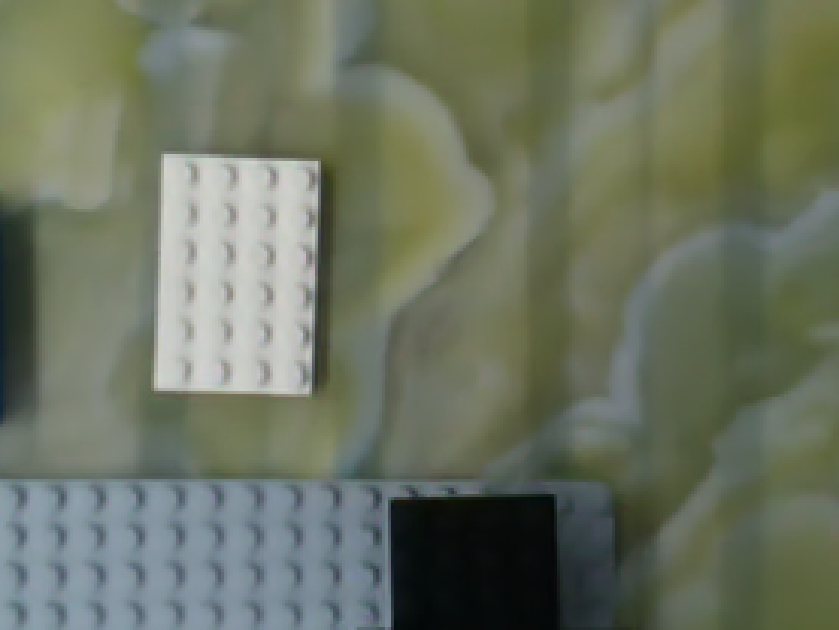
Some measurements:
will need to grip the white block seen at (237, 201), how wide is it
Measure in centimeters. 3 cm
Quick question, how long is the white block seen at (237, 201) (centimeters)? 5 cm
